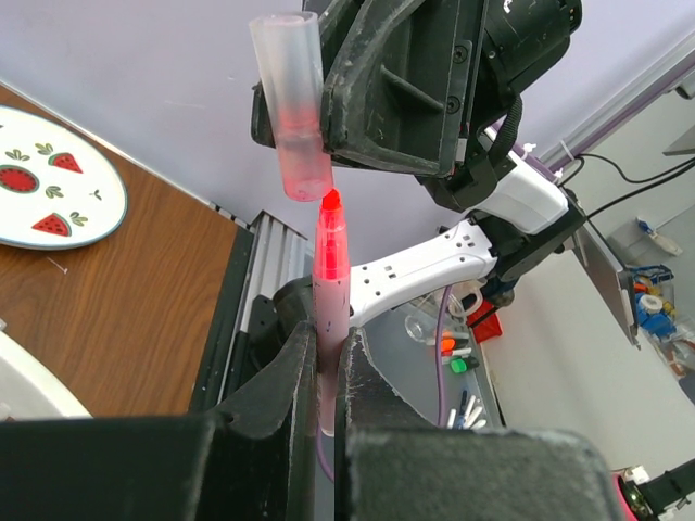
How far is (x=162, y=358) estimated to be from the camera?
0.45 metres

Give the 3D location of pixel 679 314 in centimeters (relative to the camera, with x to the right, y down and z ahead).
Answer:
(171.1, 26.4, 220.3)

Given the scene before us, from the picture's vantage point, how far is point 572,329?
235.6cm

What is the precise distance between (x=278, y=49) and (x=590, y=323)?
260.5 cm

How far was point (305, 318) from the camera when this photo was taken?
453mm

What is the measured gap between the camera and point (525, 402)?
2.35 meters

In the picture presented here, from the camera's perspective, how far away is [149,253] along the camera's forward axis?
0.52 meters

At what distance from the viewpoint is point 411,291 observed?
0.49 m

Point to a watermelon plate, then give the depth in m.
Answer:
(42, 183), 0.471 m

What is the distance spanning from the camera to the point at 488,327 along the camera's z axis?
2.66 meters

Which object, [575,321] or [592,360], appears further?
[575,321]

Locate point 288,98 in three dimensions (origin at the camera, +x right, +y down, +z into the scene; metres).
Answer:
(-0.014, -0.034, 0.086)

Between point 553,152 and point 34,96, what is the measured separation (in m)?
0.78

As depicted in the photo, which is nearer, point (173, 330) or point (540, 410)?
point (173, 330)

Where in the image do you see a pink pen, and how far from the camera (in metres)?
[329, 271], 0.112 metres

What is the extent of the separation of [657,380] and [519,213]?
2.08m

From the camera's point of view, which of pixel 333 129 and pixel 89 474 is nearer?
pixel 89 474

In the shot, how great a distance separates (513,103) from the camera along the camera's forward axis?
265 mm

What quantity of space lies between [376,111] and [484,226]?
419mm
